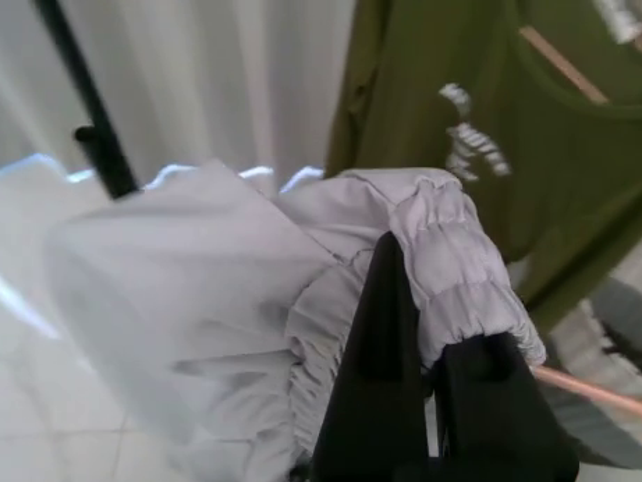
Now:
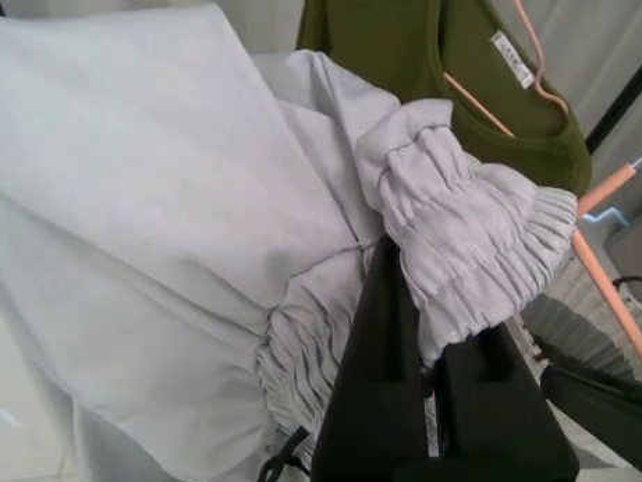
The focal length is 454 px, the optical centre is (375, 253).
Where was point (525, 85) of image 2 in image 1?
[625, 39]
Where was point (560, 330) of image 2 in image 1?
[632, 318]
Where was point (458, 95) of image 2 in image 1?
[539, 55]
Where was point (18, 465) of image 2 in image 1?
[88, 418]
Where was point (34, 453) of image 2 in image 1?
[101, 407]
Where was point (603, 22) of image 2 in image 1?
out of view
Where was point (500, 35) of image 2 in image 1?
out of view
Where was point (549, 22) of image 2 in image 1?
out of view
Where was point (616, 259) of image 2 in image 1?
out of view
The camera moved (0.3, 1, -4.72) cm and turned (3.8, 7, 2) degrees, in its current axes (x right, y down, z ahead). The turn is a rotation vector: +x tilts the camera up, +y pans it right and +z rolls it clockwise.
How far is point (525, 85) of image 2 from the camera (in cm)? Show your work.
In image 1: (625, 39)
Lens distortion: small
With the camera's turn undone = (625, 39) rotated by (-3.8, -7, -2) degrees = (545, 78)
Disparity in x = 545 - 525 = 20 px
Pixels from centre = 545 - 375 = 170 px
Depth = (focal length × move right - pixels from centre × move ahead) / disparity = (454 × 0.3 - 170 × (-4.72)) / 20 = (136.2 - (-802.4)) / 20 = 938.6 / 20 = 46.9 cm
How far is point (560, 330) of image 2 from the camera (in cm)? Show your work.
In image 1: (632, 318)
Lens distortion: small
With the camera's turn undone = (632, 318) rotated by (-3.8, -7, -2) degrees = (568, 337)
Disparity in x = 568 - 560 = 8 px, too small to triangulate
Depth ≈ 119.2 cm
